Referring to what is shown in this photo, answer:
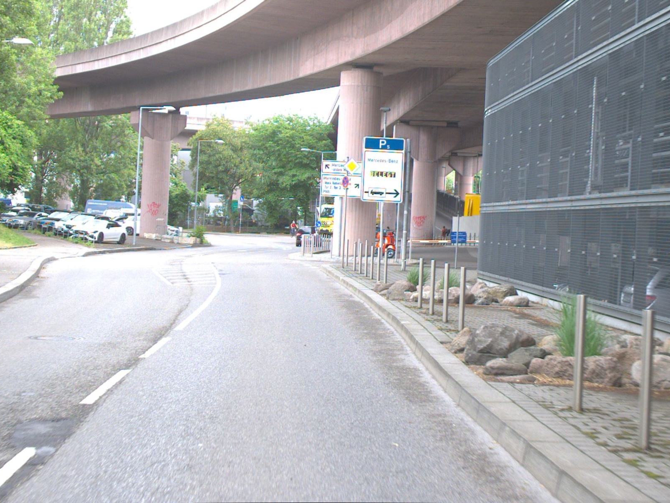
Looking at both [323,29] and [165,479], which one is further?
[323,29]

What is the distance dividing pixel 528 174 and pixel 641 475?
25811 millimetres

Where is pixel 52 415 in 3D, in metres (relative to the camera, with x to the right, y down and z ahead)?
(-2.30, 1.33, 11.69)

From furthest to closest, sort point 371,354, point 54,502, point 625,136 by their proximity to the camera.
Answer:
point 625,136 > point 371,354 > point 54,502

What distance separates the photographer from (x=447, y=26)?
171 ft

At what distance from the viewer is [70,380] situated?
14.3 metres

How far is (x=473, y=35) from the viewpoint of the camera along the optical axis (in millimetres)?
54735

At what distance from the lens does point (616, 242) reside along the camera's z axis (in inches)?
958

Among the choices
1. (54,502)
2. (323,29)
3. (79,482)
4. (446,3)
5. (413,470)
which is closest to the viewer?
(54,502)

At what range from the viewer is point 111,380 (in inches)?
563

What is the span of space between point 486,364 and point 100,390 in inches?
160

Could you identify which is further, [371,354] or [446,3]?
[446,3]

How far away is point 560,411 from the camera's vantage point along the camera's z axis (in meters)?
11.4

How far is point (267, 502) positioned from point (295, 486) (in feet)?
2.09

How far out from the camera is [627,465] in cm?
882

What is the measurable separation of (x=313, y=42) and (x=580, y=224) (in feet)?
162

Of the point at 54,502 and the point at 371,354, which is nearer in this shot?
the point at 54,502

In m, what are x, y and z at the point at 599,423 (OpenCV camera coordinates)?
(1.98, 1.28, 10.80)

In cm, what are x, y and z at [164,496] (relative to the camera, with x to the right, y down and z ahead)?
(-97, 139, 816)

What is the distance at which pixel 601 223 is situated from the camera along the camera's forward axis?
2545 centimetres

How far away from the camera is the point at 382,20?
62.3 meters

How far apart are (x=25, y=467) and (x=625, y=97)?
17069 mm

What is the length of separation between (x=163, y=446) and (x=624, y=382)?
508 cm
